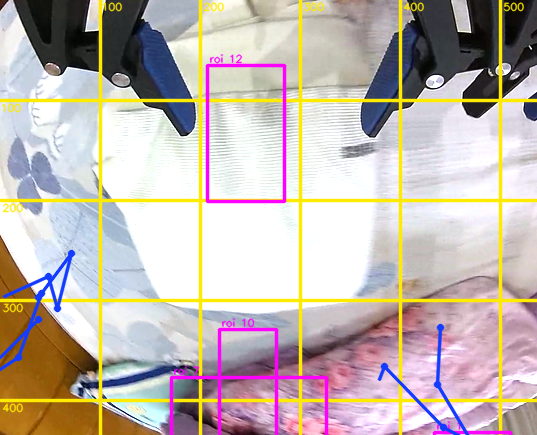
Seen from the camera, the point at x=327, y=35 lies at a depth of 17 centimetres.
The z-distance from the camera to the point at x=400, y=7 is 19 centimetres.
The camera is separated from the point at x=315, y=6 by 16 centimetres.
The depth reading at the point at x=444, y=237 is 33 centimetres.
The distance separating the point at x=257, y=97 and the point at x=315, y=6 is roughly 10 centimetres.
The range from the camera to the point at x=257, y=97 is 20 centimetres.
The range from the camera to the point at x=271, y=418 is 38 centimetres.
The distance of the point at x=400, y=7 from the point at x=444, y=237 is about 32 centimetres.
